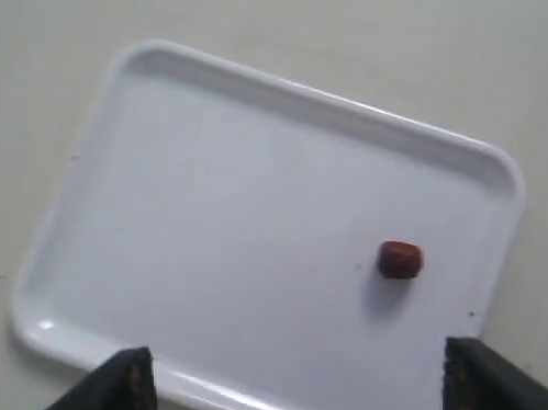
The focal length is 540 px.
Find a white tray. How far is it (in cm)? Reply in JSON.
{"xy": [233, 196], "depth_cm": 32.4}
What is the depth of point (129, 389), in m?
0.103
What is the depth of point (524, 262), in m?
0.316
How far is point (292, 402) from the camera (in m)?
0.312
